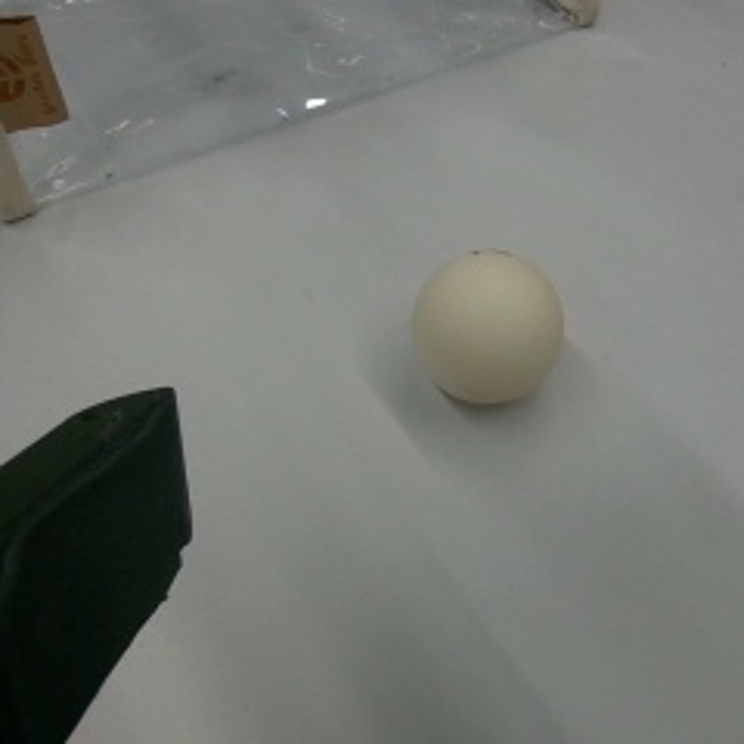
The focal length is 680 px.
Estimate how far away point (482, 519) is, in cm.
16.8
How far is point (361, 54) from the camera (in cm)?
27.4
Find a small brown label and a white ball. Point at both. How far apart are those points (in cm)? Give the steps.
Small brown label: pixel (4, 38), depth ~ 17.5 cm
White ball: pixel (491, 317), depth ~ 16.1 cm
Gap across the image ~ 14.7 cm
Depth gap = 17.5 - 16.1 = 1.4 cm
Straight-line distance = sqrt(gap across the image**2 + depth gap**2) = sqrt(14.7**2 + 1.4**2) = 14.8 cm
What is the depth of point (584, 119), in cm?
26.1
